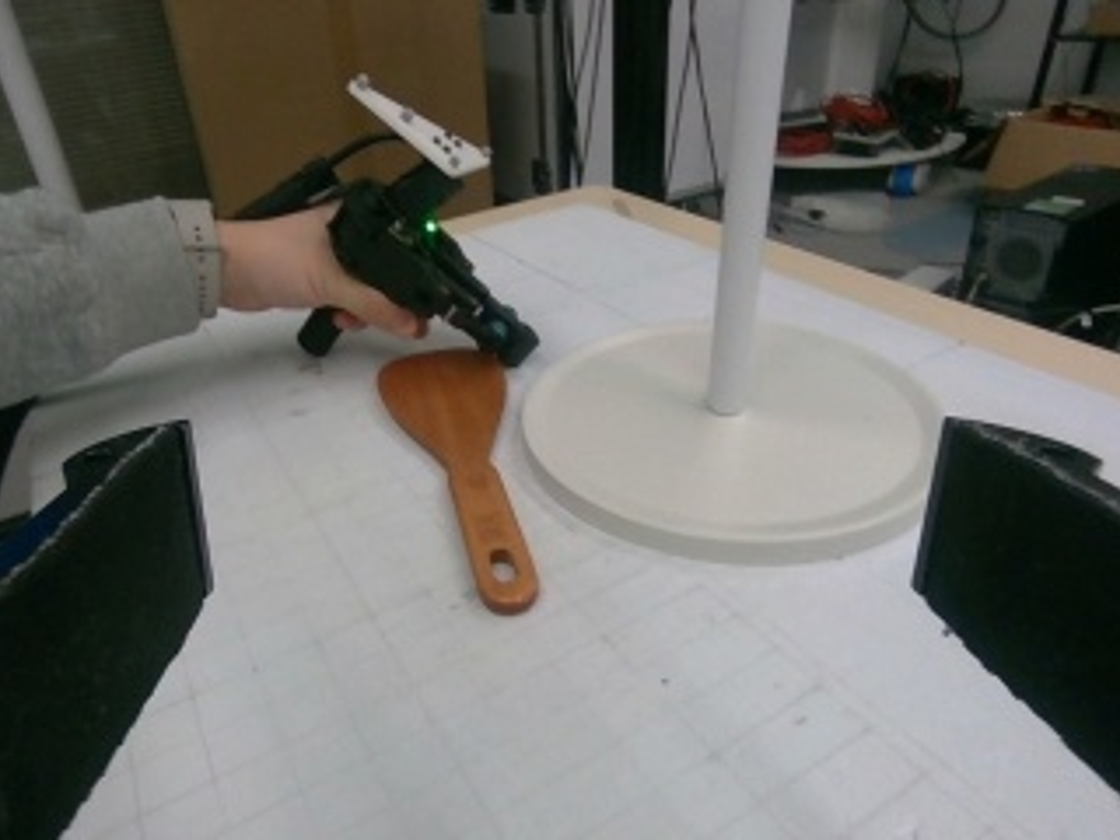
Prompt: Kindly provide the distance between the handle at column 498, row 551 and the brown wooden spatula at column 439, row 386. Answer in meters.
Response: 0.151

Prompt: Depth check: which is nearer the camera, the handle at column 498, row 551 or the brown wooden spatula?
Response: handle

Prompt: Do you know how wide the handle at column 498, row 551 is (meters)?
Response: 0.024

